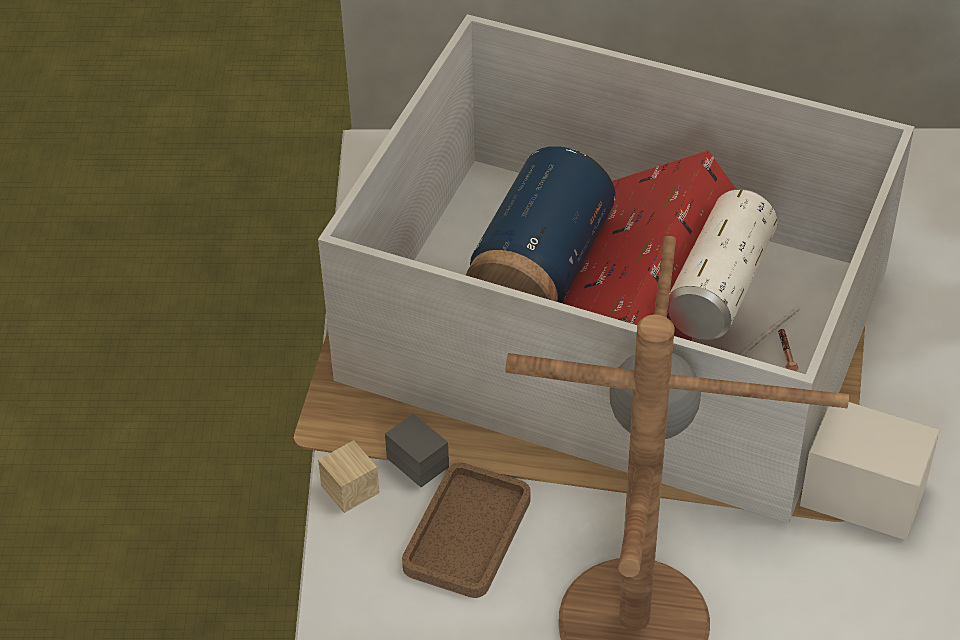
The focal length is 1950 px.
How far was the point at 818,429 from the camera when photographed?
151.6 cm

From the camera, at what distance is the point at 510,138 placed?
5.865ft

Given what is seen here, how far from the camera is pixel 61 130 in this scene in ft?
10.70

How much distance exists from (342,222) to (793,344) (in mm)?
408

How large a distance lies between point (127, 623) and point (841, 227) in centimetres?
128.4

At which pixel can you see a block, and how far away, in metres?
(348, 476), 1.541 metres

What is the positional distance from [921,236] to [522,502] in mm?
475

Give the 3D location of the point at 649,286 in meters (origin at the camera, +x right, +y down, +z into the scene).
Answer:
(0.132, -0.026, 1.514)

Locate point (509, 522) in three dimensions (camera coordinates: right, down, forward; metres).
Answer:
(0.023, 0.160, 1.535)

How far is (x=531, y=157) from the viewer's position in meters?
1.60

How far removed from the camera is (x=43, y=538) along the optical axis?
8.829ft

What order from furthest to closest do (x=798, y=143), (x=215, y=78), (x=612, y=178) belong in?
(x=215, y=78) → (x=612, y=178) → (x=798, y=143)

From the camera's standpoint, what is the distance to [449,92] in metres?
1.70

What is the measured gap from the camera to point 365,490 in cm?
155.8

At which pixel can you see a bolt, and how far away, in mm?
(787, 351), 1650 mm

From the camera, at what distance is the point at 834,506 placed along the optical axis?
5.034 feet

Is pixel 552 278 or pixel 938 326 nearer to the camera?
pixel 552 278

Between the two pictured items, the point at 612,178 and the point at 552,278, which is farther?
the point at 612,178

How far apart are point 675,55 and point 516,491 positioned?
61.6 centimetres
